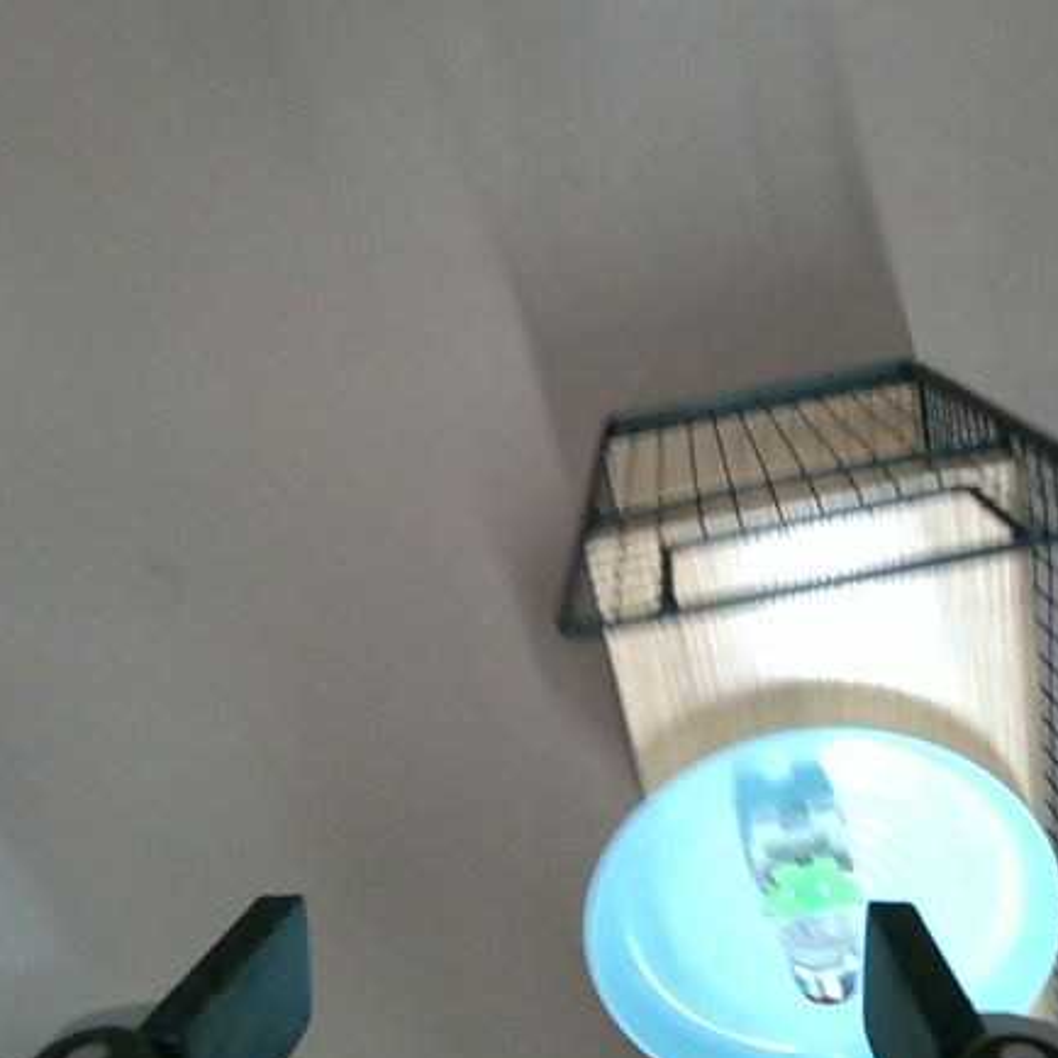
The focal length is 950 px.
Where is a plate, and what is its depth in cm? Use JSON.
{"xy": [732, 888], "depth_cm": 38.4}
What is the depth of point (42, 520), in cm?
49.4
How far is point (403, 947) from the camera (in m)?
0.591
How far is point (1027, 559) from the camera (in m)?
0.336
